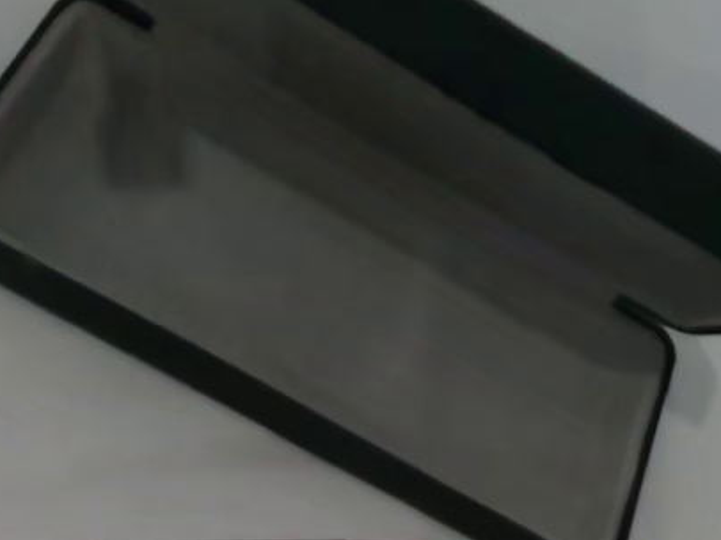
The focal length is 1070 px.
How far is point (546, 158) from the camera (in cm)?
21.0
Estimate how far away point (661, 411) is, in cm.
28.5
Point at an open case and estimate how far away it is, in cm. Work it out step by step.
Position in the image: (318, 336)
Opposite edges: (38, 27), (670, 375)
Apparent span = √((670 - 38)² + (375 - 27)²) = 721 px
True span ≈ 18.3 cm
Depth = focal length × true span / apparent span = 1070 × 18.3 / 721 = 27.2 cm
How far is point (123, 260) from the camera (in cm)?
24.2
